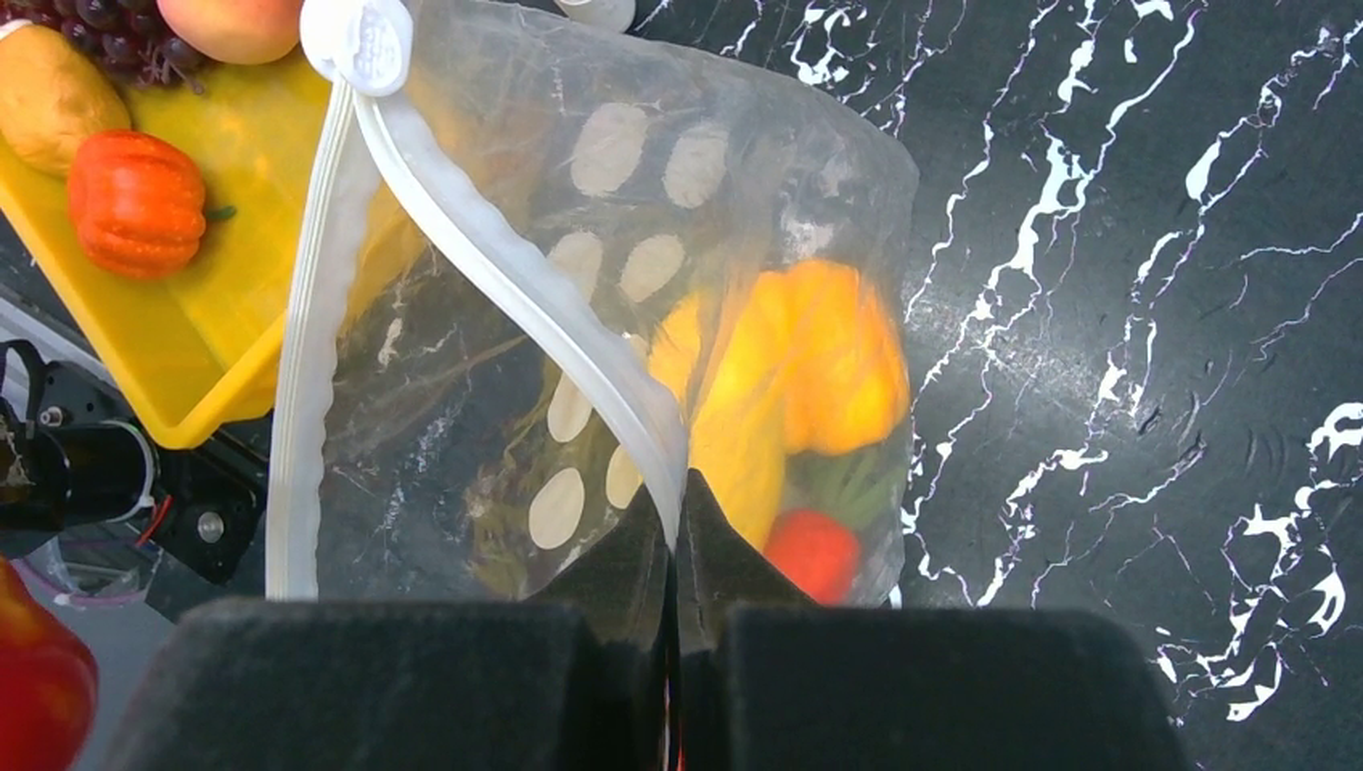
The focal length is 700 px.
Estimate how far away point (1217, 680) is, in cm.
30.9
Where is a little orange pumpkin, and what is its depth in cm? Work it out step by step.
Position in the image: (137, 203)
Edge pixels: (137, 132), (137, 278)
Size in the image = 278 − 132 = 146 px
True size ≈ 8.3 cm
Depth = focal length × true size ÷ size in the image = 700 × 8.3 ÷ 146 = 39.8 cm
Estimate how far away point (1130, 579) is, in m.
0.317
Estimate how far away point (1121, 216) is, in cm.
31.6
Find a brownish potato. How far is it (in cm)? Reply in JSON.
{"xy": [50, 95], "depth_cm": 40.5}
